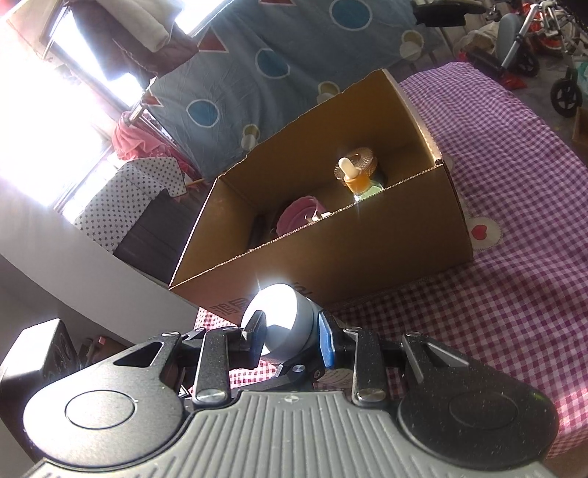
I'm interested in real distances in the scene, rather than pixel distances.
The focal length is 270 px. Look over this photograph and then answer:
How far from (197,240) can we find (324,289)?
0.607ft

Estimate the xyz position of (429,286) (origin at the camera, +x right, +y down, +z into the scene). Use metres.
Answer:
(0.114, 0.029, 0.207)

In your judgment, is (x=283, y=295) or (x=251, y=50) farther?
(x=251, y=50)

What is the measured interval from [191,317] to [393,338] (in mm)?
1056

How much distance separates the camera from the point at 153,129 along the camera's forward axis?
1.581 m

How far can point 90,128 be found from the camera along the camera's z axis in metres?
1.550

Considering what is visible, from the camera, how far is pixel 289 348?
12.9 centimetres

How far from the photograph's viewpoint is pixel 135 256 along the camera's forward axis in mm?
1034

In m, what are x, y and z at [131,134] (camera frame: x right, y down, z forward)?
(-1.089, -0.792, 1.508)

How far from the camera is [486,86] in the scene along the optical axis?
26.2cm

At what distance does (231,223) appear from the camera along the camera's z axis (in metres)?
0.398

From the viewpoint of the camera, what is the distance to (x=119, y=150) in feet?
5.111

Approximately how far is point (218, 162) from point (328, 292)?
167.2cm

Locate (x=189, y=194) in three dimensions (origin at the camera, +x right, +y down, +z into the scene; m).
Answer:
(-0.722, -0.398, 1.811)

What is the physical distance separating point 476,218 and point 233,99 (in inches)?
60.05

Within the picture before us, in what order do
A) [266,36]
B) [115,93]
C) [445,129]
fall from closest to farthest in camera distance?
[445,129] → [266,36] → [115,93]

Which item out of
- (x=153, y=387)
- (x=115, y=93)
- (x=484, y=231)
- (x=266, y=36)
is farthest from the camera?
(x=115, y=93)

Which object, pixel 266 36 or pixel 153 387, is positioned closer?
pixel 153 387

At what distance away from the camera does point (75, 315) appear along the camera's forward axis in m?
0.738

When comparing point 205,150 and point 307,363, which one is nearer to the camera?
point 307,363

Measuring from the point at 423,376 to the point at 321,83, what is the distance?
1528 mm

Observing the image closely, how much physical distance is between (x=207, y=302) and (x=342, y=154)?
0.255 meters

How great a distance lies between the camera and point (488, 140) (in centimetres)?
23.2
